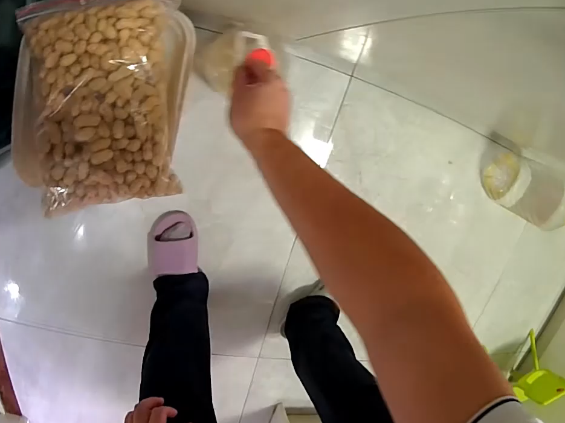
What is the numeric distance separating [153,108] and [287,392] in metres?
0.979

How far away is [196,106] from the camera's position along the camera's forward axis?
0.760 m

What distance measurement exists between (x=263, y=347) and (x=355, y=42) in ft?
2.704

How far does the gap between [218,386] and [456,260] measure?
0.880 m

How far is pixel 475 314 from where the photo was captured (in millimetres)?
1193

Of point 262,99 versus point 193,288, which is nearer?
point 262,99

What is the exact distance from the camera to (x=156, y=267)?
2.663 feet

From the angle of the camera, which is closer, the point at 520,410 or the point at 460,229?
the point at 520,410

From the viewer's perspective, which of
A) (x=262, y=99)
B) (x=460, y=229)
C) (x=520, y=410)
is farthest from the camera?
(x=460, y=229)

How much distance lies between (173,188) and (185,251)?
1.160 feet

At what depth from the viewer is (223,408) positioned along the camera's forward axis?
111.5 centimetres

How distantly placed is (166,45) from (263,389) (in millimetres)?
1002

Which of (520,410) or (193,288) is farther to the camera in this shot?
(193,288)

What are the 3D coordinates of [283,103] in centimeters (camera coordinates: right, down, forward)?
(-0.1, -12.5, 41.9)

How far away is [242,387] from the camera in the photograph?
3.502 ft

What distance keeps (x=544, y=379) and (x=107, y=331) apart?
4.977 feet

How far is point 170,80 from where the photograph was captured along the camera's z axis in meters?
0.462

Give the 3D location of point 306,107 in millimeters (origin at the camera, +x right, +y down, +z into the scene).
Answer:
(50, -233, 806)

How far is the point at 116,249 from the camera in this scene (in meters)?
0.806

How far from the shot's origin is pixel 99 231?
2.626 feet

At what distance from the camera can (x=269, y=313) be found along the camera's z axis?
963 millimetres

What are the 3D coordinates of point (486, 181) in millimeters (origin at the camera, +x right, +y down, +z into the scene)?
(577, -95, 945)

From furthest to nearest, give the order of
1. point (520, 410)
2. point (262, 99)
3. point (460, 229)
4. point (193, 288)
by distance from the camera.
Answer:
point (460, 229) → point (193, 288) → point (262, 99) → point (520, 410)
